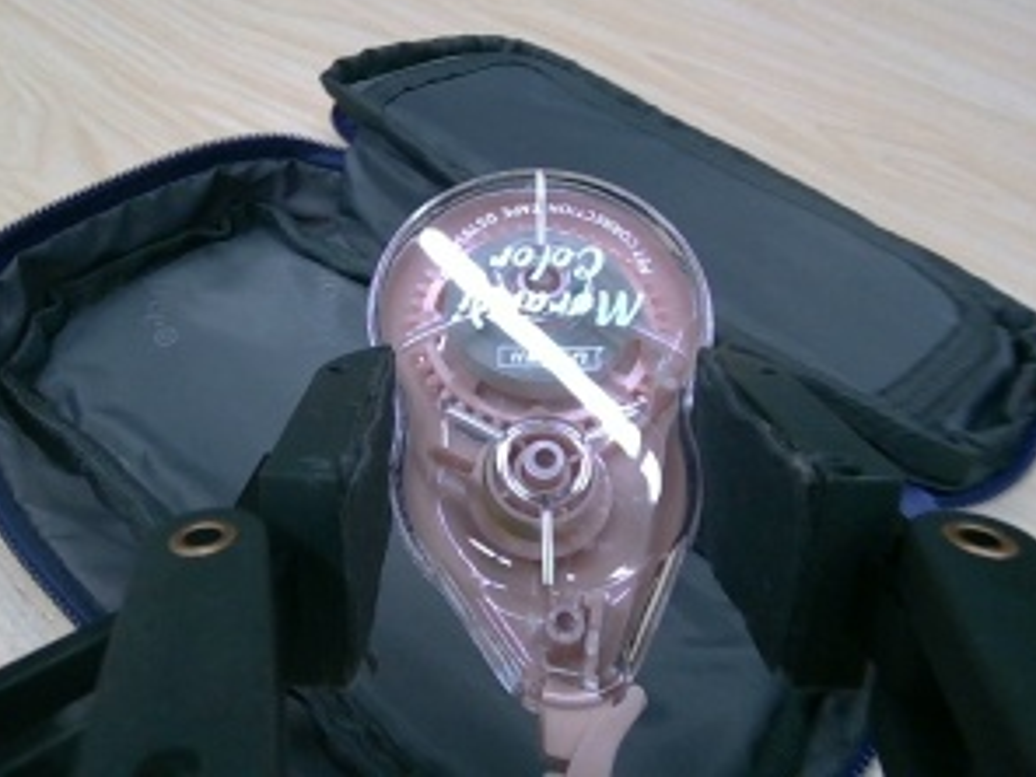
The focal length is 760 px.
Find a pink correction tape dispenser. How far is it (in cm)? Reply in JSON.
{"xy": [537, 313], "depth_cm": 9.5}
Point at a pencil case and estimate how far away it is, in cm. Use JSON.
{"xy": [148, 313], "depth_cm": 22.6}
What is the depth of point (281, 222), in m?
0.243
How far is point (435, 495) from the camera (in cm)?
9.0
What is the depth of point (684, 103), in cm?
29.4
